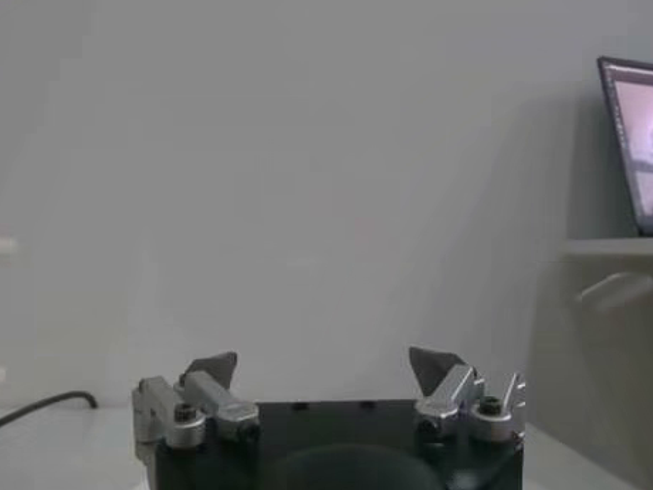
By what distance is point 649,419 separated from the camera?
0.685 m

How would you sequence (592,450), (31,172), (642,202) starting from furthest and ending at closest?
(592,450) > (642,202) > (31,172)

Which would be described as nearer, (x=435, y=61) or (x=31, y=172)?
(x=31, y=172)

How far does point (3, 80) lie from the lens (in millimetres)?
510

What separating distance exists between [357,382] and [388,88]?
0.378 m

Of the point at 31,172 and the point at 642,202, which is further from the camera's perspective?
the point at 642,202

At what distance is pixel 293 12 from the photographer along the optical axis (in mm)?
580

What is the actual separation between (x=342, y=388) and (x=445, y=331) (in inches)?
6.13

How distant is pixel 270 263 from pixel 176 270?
0.366ft

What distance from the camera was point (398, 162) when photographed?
612 millimetres

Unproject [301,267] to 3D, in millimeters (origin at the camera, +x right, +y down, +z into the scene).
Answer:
(-31, 29, 581)

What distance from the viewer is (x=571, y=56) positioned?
67.7cm

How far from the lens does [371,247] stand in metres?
0.602

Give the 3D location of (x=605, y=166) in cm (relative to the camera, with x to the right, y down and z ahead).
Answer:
(40.2, -11.2, 68.5)

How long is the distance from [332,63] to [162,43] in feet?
0.672

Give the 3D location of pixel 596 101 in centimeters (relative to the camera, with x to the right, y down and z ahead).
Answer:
(38.9, -20.6, 68.6)

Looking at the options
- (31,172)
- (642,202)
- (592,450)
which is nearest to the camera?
(31,172)

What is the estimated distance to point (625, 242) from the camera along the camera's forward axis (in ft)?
1.707

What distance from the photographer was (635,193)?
1.914 ft

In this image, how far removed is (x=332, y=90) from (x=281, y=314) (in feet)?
0.941

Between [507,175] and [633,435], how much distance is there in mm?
422

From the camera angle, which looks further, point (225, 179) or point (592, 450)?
point (592, 450)

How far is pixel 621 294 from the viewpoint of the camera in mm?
569
